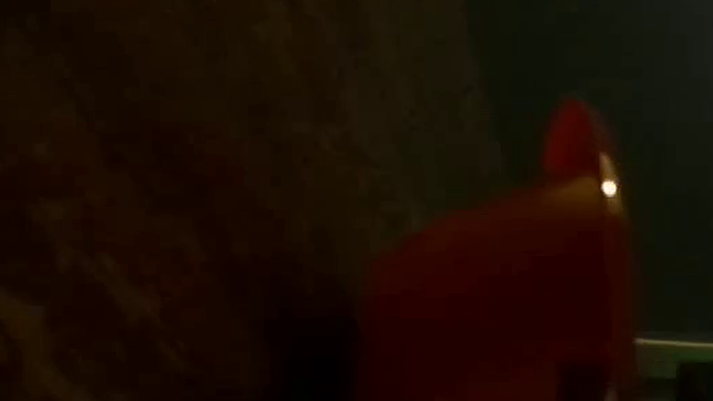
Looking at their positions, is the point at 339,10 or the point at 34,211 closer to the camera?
the point at 34,211

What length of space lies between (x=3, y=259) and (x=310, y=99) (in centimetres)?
10.3

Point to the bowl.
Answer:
(473, 323)

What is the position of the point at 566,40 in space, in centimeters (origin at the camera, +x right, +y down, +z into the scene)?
(33.0, -24.9, 158.1)

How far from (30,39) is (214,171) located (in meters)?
0.051

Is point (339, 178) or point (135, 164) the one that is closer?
point (135, 164)

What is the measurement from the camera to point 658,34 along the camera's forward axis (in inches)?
59.39

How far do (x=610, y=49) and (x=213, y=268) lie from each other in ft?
4.785

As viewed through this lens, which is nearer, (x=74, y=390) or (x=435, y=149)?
(x=74, y=390)

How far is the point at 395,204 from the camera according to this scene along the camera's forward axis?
28.4 centimetres

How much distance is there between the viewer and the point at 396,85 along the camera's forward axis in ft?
0.922

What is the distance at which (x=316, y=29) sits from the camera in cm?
23.0

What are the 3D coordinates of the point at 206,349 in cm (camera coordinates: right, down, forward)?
(-2.7, 2.7, 18.4)

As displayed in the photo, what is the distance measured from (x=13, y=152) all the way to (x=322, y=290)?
0.109 m

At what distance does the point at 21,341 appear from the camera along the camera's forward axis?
137 mm

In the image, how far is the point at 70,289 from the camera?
148 millimetres

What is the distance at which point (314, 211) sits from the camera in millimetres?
229

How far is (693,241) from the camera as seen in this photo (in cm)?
181.8
